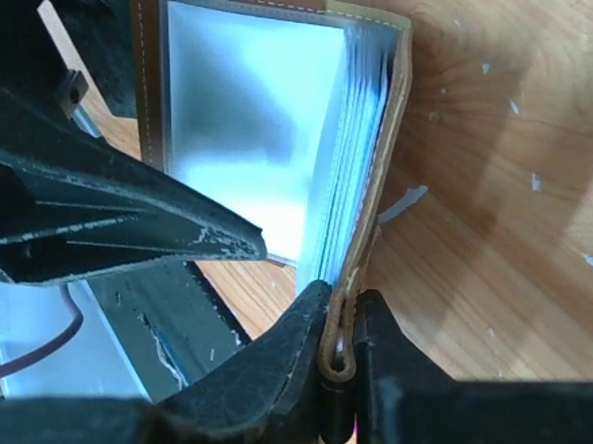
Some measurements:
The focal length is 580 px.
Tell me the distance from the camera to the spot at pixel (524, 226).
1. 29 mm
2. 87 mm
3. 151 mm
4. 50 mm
3

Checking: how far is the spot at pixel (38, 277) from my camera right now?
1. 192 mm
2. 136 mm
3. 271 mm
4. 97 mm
1

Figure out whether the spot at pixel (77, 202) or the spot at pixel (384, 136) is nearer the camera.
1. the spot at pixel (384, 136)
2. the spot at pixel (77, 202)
1

